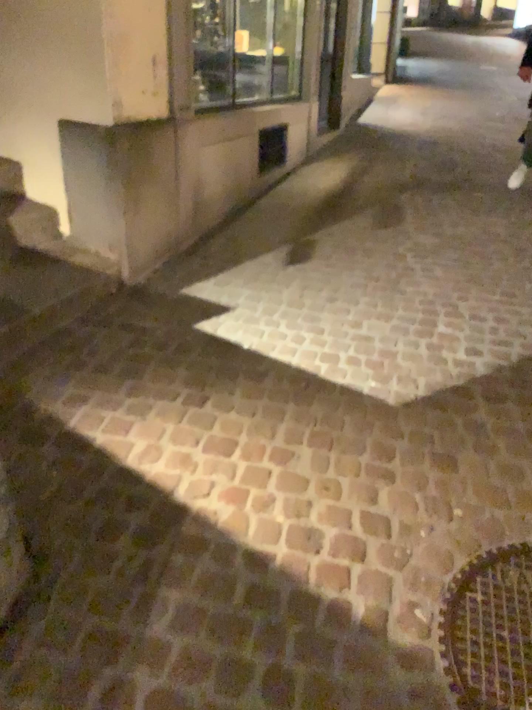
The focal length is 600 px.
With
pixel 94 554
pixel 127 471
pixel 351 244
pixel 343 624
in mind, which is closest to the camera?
pixel 343 624

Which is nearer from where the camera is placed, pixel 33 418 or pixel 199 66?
pixel 33 418

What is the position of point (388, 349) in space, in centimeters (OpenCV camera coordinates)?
(52, 1, 250)

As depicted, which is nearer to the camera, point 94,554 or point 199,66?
point 94,554

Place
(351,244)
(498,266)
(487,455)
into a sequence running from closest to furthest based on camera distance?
(487,455) < (498,266) < (351,244)

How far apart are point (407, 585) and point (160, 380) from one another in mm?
1150

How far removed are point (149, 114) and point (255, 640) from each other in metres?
2.42

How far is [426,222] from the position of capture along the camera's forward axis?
13.1 ft

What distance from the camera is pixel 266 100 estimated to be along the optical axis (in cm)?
460

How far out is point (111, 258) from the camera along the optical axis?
2.97 metres

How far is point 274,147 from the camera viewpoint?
482cm

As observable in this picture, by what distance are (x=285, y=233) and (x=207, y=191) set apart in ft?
1.80

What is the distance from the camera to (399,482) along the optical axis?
1816mm

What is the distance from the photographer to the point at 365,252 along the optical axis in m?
3.50

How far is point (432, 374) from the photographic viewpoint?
7.71ft

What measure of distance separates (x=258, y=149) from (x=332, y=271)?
5.75 ft

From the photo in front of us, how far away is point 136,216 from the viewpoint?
299cm

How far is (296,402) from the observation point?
2.15 metres

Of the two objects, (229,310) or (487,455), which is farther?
(229,310)

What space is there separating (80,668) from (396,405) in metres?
1.33

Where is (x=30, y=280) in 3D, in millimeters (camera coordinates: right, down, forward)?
(-1059, -303, 2699)

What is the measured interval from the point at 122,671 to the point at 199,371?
1.18m

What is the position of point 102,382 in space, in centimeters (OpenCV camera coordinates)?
(-60, 13, 219)
